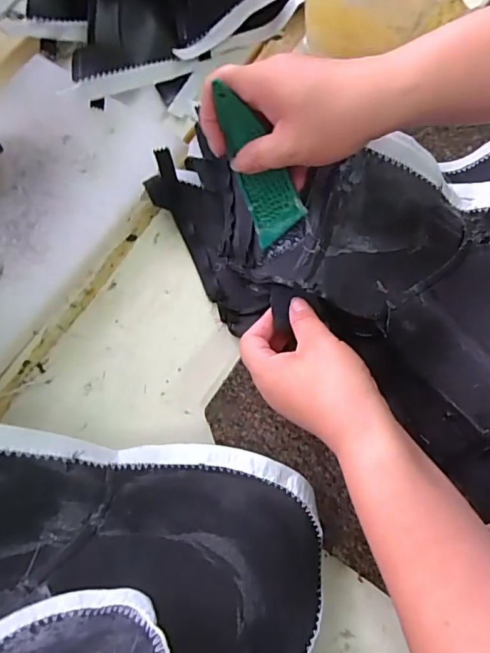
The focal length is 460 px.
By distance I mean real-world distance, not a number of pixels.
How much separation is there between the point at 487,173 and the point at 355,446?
0.985ft

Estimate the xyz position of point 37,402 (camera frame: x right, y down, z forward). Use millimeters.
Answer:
(-179, 67, 414)

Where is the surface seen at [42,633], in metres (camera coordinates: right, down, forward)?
(-0.113, 0.173, 0.265)

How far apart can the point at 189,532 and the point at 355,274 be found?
0.229 metres

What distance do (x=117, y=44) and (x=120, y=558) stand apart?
1.465 ft

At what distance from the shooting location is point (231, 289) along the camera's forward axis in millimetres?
418

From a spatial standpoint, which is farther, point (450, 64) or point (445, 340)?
point (445, 340)

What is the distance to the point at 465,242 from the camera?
0.361 meters

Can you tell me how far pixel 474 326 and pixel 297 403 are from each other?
0.508ft

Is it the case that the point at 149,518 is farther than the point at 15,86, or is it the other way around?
the point at 15,86

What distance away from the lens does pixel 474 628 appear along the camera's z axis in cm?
21.0

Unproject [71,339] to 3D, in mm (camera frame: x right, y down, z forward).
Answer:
(-156, 13, 430)

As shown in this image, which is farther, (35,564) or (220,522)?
(220,522)

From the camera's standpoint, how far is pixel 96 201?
1.458ft

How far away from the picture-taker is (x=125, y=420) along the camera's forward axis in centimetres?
40.5

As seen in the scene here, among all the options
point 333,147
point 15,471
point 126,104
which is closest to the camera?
point 333,147

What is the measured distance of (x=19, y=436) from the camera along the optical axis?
320mm

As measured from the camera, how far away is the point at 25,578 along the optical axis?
0.995 feet

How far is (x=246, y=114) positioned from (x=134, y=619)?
1.014ft

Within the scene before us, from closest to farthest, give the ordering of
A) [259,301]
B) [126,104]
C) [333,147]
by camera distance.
[333,147] → [259,301] → [126,104]

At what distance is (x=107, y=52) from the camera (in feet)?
1.446

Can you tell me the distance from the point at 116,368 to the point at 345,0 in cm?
39.5

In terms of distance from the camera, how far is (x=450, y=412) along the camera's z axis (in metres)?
0.343
